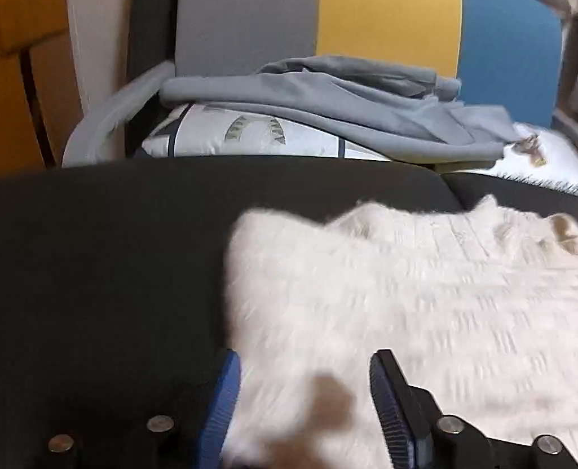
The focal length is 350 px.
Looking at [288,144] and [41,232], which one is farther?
[288,144]

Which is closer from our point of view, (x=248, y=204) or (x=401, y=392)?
(x=401, y=392)

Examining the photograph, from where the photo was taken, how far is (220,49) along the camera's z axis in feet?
2.634

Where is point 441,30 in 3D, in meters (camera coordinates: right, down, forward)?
(0.390, -0.546, 0.737)

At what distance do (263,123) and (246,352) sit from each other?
1.837ft

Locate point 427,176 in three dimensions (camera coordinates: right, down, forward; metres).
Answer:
(0.154, -0.067, 0.367)

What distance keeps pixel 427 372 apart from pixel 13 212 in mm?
422

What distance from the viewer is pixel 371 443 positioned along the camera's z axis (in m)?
0.138

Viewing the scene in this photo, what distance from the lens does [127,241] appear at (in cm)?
26.9

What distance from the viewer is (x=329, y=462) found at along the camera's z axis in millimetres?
131

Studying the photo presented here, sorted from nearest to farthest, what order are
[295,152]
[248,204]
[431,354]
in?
[431,354] → [248,204] → [295,152]

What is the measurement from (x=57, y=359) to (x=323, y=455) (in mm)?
177

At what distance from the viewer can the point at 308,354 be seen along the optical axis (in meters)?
0.171

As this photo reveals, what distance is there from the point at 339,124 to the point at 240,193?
40.2 centimetres

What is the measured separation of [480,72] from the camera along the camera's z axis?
0.776 metres

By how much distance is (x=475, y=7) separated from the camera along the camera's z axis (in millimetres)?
699

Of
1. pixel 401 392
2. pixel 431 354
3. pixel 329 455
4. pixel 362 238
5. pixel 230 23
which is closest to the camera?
pixel 401 392

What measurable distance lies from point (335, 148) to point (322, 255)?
0.459 m

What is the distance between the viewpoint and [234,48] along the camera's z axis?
0.801 m

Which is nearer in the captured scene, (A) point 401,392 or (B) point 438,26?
(A) point 401,392

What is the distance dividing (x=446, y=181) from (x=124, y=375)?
369mm

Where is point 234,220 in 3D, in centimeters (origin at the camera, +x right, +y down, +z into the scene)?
(-4.5, -1.2, 29.1)

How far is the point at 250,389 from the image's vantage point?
157mm
